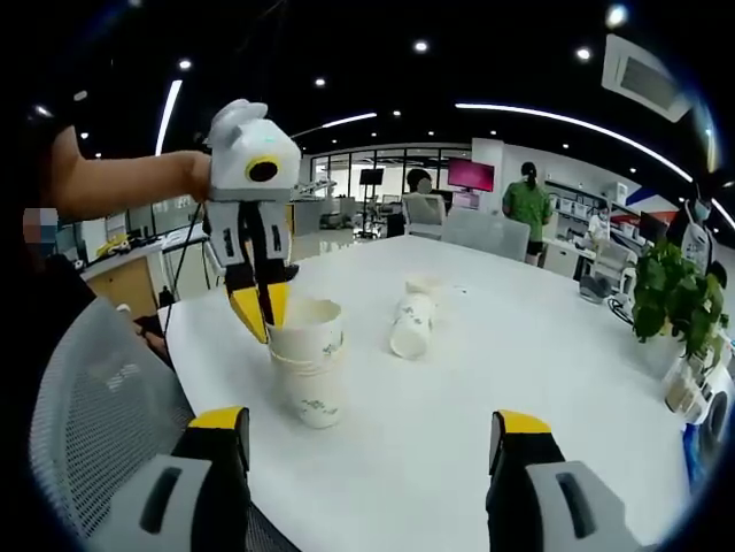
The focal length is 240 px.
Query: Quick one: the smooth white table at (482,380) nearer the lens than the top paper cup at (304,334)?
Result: no
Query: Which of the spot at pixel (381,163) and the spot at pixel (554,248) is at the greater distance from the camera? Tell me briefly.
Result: the spot at pixel (381,163)
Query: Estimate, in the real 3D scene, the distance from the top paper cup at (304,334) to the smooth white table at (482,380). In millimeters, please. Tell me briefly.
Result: Estimated: 264 millimeters.
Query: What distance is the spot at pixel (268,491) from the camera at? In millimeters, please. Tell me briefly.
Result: Approximately 152 millimeters.
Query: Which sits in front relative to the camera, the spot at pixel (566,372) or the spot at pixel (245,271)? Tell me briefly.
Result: Closer: the spot at pixel (245,271)
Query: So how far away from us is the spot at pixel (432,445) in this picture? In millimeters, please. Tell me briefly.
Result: Somewhere near 214 millimeters.
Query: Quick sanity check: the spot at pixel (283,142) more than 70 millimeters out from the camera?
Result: yes
